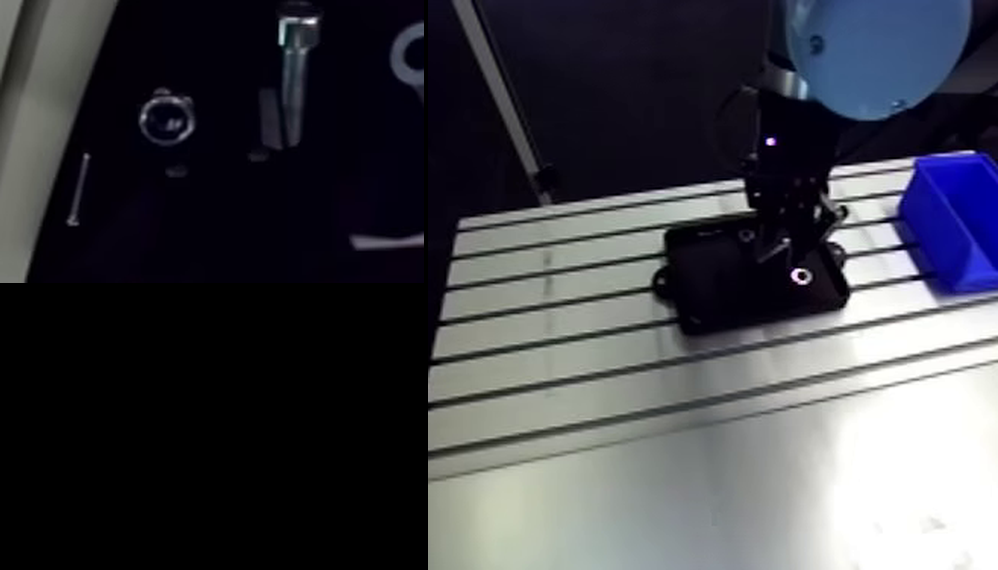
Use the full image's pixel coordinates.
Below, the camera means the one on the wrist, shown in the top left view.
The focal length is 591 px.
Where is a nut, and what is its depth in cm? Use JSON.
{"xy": [164, 121], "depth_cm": 19.0}
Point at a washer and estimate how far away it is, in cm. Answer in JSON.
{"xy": [421, 54], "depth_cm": 19.3}
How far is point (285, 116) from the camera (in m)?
0.188
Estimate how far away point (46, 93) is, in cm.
19.7
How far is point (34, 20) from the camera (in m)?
0.191
